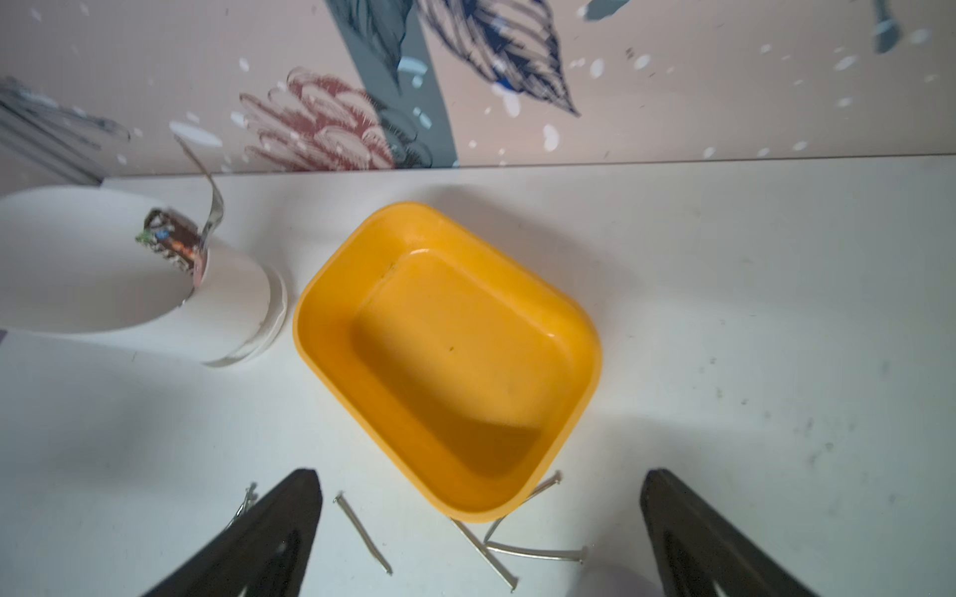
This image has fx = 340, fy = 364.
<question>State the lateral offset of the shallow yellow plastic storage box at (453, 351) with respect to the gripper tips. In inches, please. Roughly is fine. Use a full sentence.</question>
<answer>The sideways correction needed to align the end effector with the shallow yellow plastic storage box at (453, 351) is 1 in to the left.</answer>
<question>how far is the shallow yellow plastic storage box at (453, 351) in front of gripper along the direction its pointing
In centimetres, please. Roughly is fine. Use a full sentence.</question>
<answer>Measured along the approach axis, the fingertips are short of the shallow yellow plastic storage box at (453, 351) by 20 cm.</answer>
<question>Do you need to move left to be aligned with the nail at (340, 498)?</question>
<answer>Yes.</answer>
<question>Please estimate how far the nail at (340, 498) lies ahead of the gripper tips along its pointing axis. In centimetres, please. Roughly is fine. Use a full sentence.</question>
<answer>The approach-axis offset between the TCP and the nail at (340, 498) is 12 cm.</answer>
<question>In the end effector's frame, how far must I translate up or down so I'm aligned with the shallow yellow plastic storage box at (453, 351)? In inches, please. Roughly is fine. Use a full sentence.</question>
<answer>The gripper's vertical error to the shallow yellow plastic storage box at (453, 351), expressed in its own frame, is 4 in down.</answer>
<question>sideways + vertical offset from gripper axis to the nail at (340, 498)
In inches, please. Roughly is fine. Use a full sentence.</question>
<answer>To line the gripper up with the nail at (340, 498) in its own frame, it should move 5 in to the left and 8 in down.</answer>
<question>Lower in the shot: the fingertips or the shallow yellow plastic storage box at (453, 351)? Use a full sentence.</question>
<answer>In the shot, the fingertips appear lower than the shallow yellow plastic storage box at (453, 351).</answer>
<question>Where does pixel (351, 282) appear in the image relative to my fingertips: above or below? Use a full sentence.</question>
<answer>In the image, pixel (351, 282) is above the fingertips.</answer>
